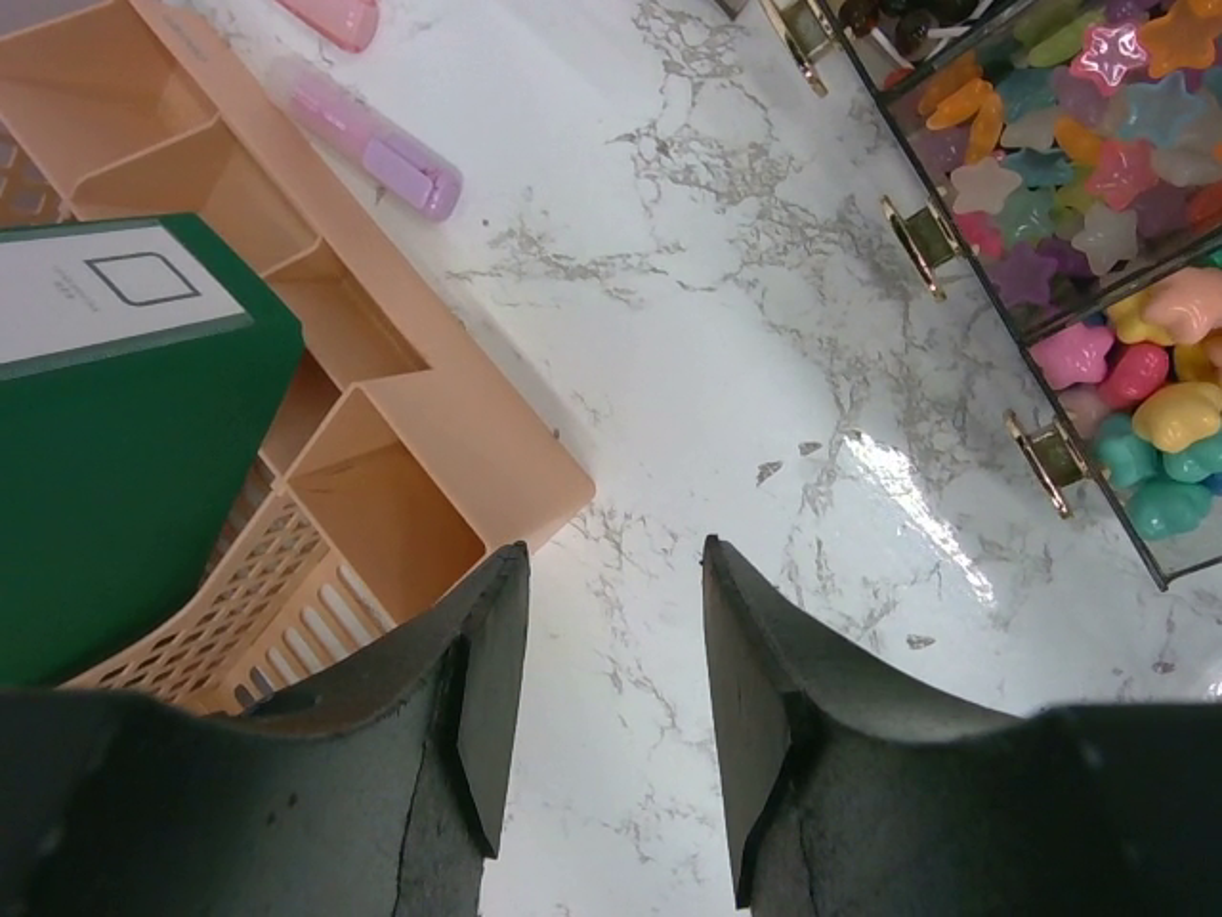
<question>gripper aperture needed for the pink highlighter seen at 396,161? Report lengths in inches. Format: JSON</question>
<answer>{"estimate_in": 1.0}</answer>
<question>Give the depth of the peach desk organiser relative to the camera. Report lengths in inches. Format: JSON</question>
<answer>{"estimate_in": 13.6}</answer>
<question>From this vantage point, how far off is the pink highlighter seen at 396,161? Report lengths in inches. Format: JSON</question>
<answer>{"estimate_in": 13.2}</answer>
